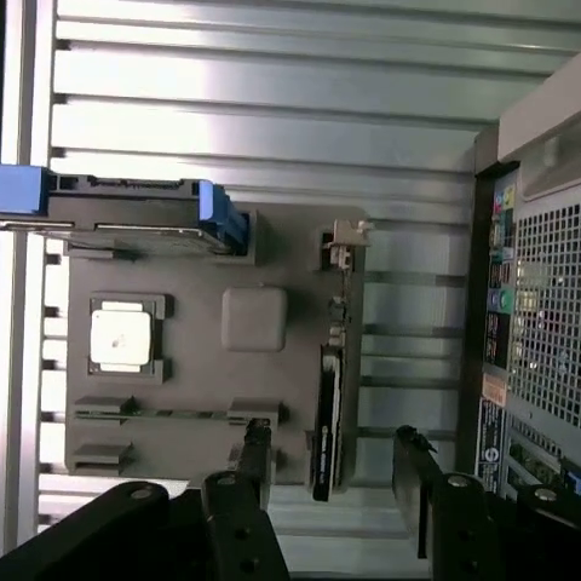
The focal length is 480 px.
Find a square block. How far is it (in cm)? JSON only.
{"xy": [254, 309], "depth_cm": 21.5}
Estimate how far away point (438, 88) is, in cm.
35.8
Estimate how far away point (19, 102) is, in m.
0.35
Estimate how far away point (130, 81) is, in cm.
35.6
